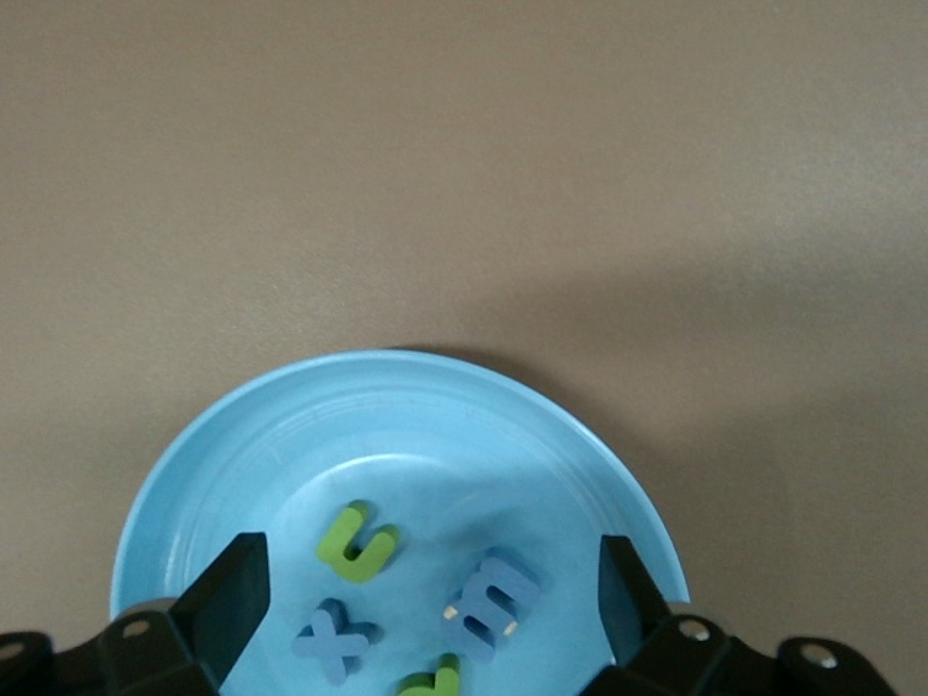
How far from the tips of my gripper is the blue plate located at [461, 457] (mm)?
The Euclidean distance from the gripper fingertips to the blue plate located at [461, 457] is 46mm.
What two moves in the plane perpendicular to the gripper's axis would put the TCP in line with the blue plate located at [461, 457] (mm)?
The alignment correction needed for the blue plate located at [461, 457] in the gripper's frame is 8mm right and 22mm up.
